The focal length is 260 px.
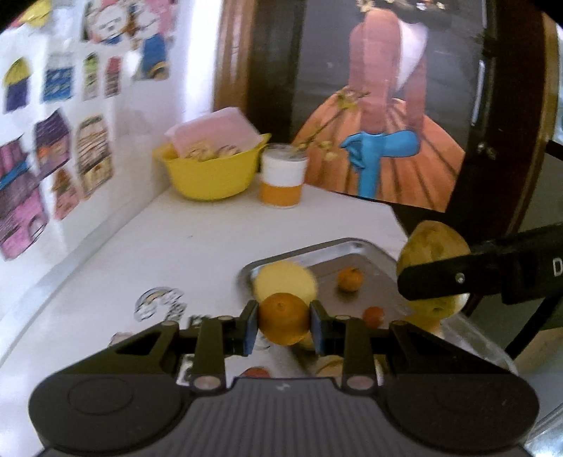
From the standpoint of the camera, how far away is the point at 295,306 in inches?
5.64

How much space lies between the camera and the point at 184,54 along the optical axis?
424mm

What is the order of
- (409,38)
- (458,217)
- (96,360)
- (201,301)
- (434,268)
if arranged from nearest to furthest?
(96,360)
(434,268)
(201,301)
(409,38)
(458,217)

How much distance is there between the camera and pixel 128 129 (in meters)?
0.330

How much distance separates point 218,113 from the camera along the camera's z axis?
0.447 meters

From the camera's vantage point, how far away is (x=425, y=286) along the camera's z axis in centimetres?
11.3

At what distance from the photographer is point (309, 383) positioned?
0.059 metres

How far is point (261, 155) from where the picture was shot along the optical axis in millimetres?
446

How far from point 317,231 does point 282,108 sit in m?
0.473

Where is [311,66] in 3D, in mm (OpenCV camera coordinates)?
(81, -506, 619)

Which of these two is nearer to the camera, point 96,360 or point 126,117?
point 96,360

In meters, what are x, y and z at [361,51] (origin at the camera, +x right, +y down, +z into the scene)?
(0.226, -0.556, 0.576)

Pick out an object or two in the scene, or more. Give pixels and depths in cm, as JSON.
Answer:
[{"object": "orange dress", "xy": [410, 175], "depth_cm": 76.3}, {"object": "yellow bowl", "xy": [211, 176], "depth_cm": 40.7}, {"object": "small orange fruit", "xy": [350, 280], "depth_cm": 28.5}, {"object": "metal tray", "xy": [352, 246], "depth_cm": 36.1}, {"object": "pear", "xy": [435, 251], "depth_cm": 12.4}, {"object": "yellow round fruit", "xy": [285, 281], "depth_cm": 23.6}]

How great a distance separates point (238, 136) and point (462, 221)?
85.1 cm

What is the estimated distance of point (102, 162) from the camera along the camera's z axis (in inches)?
11.03

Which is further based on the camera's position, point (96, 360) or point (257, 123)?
point (257, 123)

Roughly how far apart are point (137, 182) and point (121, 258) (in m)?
0.161

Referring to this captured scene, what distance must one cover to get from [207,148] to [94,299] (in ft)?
0.927
